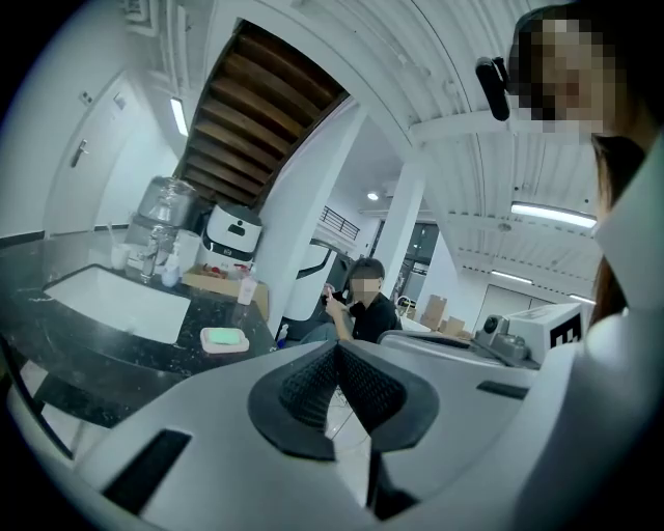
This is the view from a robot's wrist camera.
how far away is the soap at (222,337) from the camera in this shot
34 cm.
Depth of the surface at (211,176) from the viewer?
181 cm.
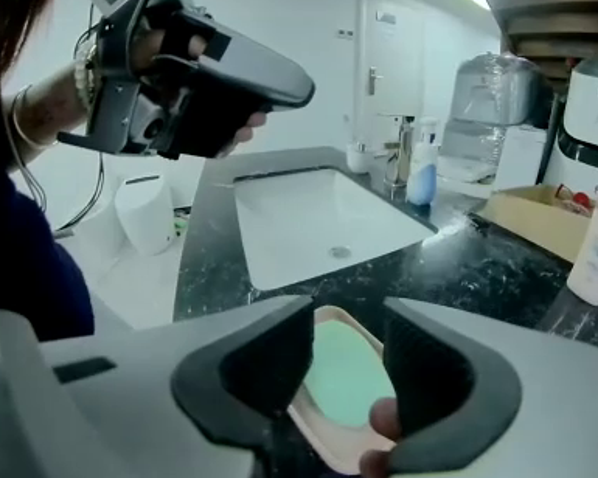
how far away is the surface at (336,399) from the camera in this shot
16 cm.
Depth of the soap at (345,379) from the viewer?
17 cm.
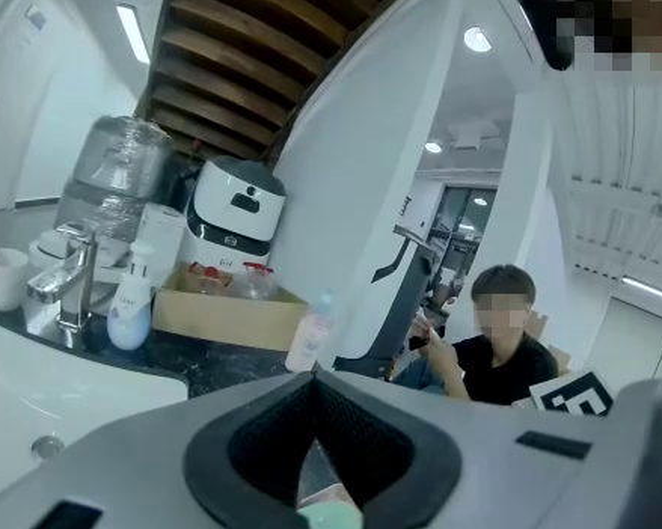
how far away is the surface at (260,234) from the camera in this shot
131 cm.
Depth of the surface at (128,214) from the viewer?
100 cm.
